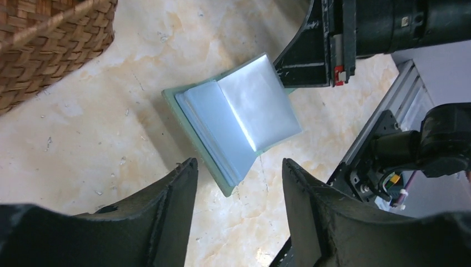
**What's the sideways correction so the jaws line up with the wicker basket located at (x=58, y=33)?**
10.6 centimetres to the left

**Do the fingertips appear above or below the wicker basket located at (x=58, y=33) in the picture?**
below

